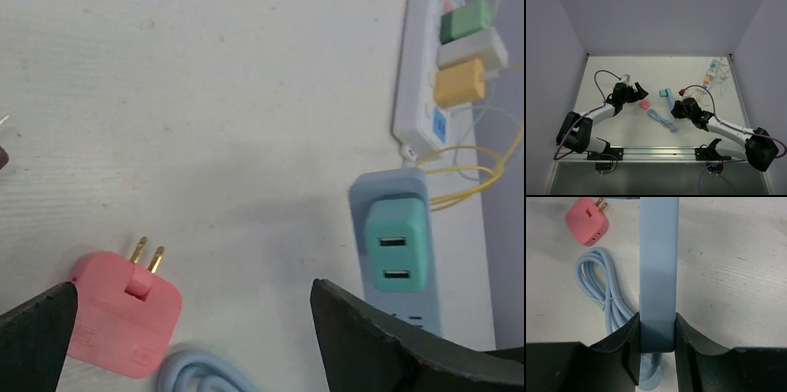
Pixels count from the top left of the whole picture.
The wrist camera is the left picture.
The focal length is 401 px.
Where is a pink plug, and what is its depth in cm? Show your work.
Position in the image: (125, 315)
Edges: (125, 258), (125, 375)
Size in pixels = 375 - 258 = 117 px
True size ~ 6.1 cm
Depth = focal length * true size / size in pixels = 401 * 6.1 / 117 = 20.9 cm
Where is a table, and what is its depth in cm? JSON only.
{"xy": [190, 75], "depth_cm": 26.8}
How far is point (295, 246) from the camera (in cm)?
32.8
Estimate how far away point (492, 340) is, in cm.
62.5
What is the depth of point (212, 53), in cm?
28.3
